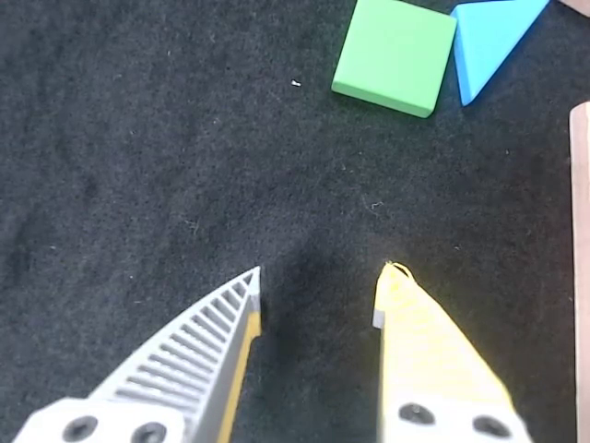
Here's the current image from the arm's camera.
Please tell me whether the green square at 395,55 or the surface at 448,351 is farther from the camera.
green square at 395,55
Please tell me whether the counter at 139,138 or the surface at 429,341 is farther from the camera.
counter at 139,138
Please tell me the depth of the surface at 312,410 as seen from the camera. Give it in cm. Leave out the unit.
14.2
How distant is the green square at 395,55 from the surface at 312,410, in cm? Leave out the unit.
12.7
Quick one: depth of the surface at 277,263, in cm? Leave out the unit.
14.8
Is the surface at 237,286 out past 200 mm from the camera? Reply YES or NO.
NO.
